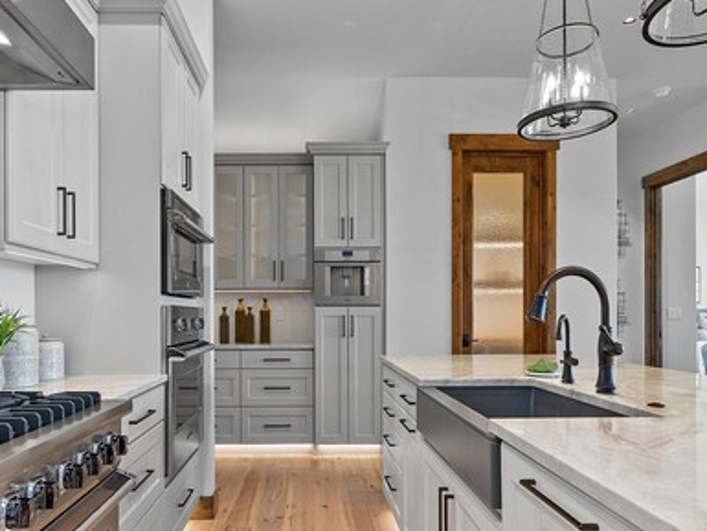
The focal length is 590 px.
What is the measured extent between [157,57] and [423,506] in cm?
211

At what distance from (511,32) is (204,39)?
6.58ft

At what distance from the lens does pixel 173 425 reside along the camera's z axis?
2.37 m

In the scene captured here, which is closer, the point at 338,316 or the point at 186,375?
the point at 186,375

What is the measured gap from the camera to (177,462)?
7.91 feet

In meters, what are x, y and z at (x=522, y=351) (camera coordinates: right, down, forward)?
(1.34, 0.70, 4.79)

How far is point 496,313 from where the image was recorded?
4.74 metres

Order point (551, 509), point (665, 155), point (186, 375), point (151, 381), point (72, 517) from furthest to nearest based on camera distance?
point (665, 155) → point (186, 375) → point (151, 381) → point (72, 517) → point (551, 509)

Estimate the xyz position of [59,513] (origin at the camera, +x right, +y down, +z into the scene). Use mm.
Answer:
(-635, 535, 1204)

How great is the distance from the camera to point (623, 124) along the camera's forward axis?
6038 millimetres

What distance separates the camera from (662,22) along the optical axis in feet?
6.37

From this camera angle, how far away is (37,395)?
1604mm

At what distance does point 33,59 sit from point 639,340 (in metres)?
6.08

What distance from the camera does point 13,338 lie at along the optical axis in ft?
6.34

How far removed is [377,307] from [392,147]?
4.20ft

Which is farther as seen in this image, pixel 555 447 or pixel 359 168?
pixel 359 168

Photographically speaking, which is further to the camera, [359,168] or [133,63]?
[359,168]

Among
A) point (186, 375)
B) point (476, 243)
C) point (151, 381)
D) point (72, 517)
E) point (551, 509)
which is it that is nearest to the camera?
point (551, 509)

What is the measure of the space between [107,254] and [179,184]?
543 millimetres

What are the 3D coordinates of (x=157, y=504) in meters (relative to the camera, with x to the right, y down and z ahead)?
(-0.74, 0.90, 2.12)

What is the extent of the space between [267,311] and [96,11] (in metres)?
3.36

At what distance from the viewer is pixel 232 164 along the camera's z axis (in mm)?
5320

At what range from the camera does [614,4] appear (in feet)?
12.5
